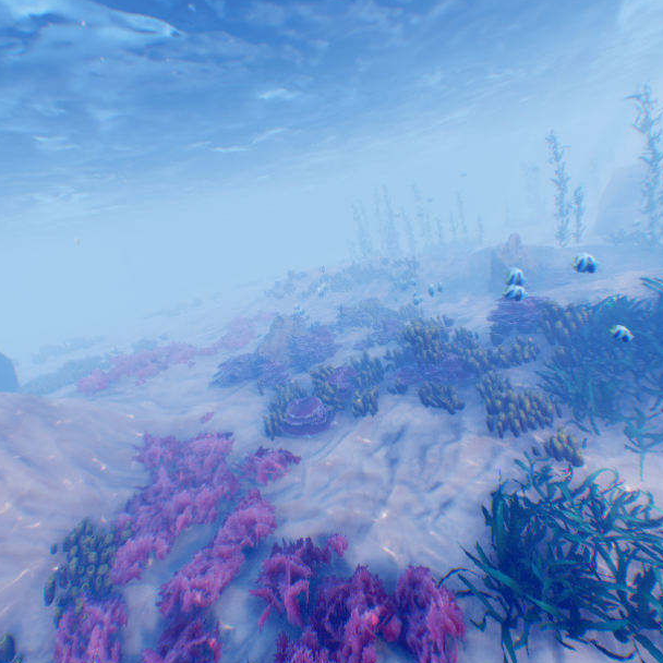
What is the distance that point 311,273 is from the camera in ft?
96.3

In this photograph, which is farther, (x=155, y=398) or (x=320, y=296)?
(x=320, y=296)

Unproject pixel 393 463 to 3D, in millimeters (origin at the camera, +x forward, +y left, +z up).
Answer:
(8424, -1472, -3165)

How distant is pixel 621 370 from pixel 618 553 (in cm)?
448

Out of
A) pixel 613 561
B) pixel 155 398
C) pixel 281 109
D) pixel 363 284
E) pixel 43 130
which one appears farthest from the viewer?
pixel 363 284

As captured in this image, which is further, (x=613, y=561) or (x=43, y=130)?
(x=43, y=130)

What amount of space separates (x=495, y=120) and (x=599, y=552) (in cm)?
4808

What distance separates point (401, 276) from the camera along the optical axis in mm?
23098

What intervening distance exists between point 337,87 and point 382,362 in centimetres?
1614

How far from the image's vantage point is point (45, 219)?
36.6m

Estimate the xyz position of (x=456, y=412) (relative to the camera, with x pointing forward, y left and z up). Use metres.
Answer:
(9.36, -3.32, -2.15)

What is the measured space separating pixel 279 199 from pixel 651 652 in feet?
249

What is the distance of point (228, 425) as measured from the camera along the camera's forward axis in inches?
462

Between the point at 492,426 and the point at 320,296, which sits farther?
the point at 320,296

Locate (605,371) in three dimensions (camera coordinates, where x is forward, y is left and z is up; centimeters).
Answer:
(844, -655, -95)

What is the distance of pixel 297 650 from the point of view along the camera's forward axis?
4400 mm

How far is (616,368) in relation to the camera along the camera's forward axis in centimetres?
832

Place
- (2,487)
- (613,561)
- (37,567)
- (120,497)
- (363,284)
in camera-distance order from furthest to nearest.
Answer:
(363,284) > (120,497) > (2,487) > (37,567) > (613,561)

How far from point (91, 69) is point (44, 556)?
49.7 ft

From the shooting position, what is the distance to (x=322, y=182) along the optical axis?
6128cm

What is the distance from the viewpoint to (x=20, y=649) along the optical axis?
578cm

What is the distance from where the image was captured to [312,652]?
4.51m

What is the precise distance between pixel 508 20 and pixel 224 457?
73.3ft
